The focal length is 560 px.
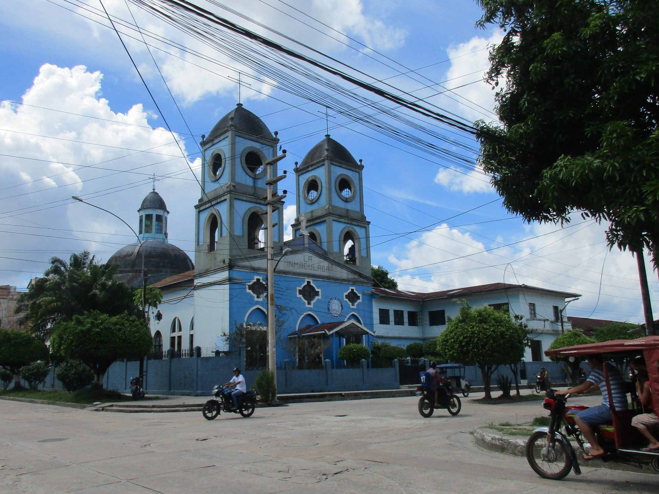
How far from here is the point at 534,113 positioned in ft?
33.0

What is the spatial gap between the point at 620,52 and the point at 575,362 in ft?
17.3

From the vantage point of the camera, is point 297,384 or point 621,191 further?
point 297,384

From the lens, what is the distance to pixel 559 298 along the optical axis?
45291mm

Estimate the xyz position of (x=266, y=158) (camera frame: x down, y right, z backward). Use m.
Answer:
(-5.83, -4.14, -37.01)

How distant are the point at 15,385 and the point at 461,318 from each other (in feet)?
87.9

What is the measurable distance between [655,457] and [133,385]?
69.0 ft

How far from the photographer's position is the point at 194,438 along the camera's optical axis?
1079 centimetres

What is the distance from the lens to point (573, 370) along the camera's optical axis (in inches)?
425

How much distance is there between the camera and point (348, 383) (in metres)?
29.4

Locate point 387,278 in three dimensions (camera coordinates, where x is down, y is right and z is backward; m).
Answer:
(3.12, 5.66, -55.76)

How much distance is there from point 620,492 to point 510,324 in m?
15.3

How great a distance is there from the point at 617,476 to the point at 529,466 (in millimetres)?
1116

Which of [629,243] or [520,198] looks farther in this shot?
[520,198]

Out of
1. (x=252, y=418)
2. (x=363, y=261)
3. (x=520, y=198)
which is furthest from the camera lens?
(x=363, y=261)

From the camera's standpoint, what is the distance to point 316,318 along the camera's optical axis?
35.7 m

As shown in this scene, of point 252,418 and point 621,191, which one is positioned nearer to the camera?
point 621,191

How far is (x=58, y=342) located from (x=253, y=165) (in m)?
17.8

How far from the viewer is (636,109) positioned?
915cm

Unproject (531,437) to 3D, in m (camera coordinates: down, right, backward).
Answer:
(2.25, 2.39, -6.70)

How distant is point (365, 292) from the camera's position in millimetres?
39745

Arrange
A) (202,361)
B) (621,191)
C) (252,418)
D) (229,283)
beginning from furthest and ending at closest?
(229,283) → (202,361) → (252,418) → (621,191)

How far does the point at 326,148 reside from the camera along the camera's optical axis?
40.3 m
